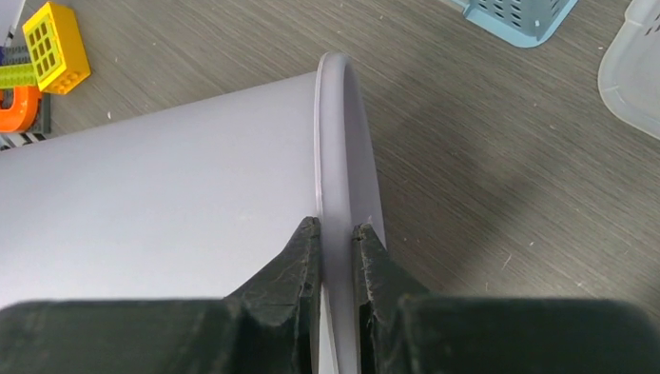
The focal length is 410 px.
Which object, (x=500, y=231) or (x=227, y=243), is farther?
(x=500, y=231)

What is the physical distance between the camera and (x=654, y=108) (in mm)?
262

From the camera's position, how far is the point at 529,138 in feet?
1.026

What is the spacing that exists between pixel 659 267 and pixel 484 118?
6.41 inches

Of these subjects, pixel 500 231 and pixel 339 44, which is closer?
pixel 500 231

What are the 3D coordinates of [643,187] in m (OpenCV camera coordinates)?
(0.223, 0.001, 0.280)

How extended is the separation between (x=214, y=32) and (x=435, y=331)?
47.3 cm

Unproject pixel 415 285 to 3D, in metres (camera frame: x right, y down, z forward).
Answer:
(0.018, 0.021, 0.087)

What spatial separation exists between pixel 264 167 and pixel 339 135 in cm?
3.3

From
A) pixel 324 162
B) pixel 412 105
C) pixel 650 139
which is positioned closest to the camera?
pixel 324 162

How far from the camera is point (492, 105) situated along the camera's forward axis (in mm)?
324

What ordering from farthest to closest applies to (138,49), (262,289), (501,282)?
(138,49) > (501,282) > (262,289)

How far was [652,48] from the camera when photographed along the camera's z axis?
24.5 centimetres

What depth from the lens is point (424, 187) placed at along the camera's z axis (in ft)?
1.159

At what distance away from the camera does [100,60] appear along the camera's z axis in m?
0.540

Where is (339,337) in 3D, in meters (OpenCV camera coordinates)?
(0.003, 0.048, 0.133)

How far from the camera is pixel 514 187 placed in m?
0.319

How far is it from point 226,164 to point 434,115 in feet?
0.742

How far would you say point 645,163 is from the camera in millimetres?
279

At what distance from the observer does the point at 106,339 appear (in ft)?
0.107

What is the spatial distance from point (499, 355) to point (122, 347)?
2.9 cm

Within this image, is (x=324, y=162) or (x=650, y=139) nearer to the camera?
(x=324, y=162)

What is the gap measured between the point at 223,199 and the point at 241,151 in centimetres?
2.1
